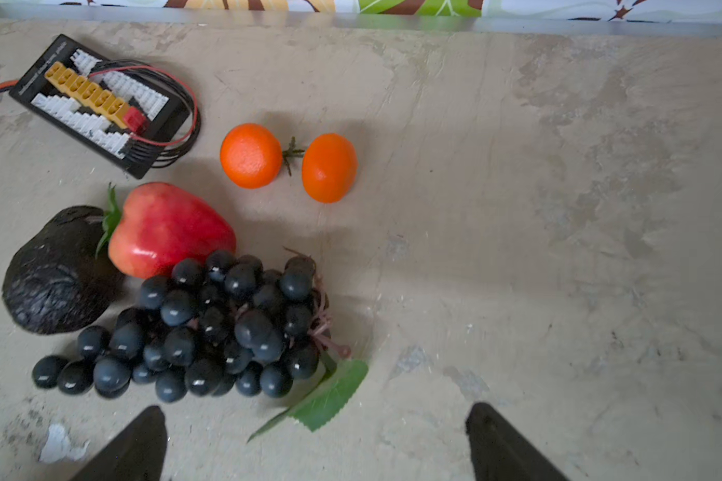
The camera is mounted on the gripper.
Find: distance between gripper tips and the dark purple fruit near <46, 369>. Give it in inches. Approximately 7.6 in.
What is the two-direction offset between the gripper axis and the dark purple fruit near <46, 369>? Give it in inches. 6.2 in to the left / 2.8 in down.
